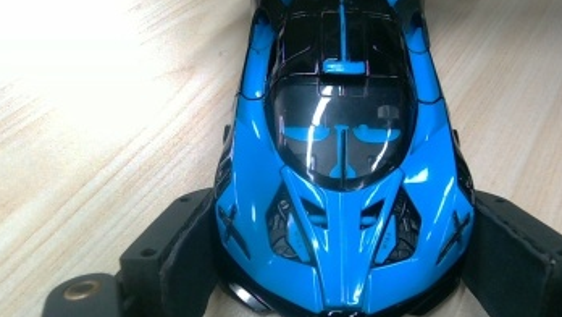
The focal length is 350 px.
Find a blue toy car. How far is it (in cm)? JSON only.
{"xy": [343, 186], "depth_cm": 9.1}
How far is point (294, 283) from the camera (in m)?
0.09
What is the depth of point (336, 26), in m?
0.09
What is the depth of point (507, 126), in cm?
13.2
